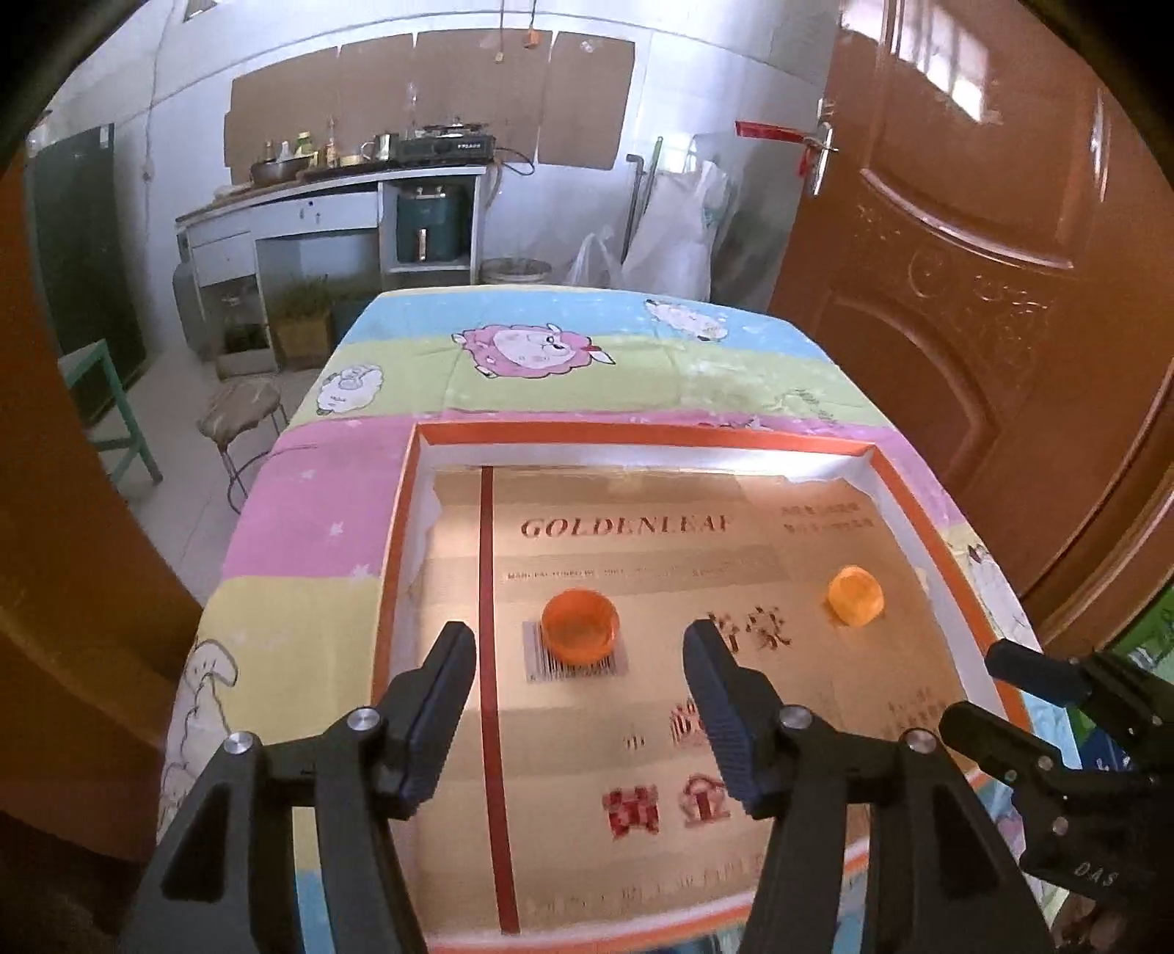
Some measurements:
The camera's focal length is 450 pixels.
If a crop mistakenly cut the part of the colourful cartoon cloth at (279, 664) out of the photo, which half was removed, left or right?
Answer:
left
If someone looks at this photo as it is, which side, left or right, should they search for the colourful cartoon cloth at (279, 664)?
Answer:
left
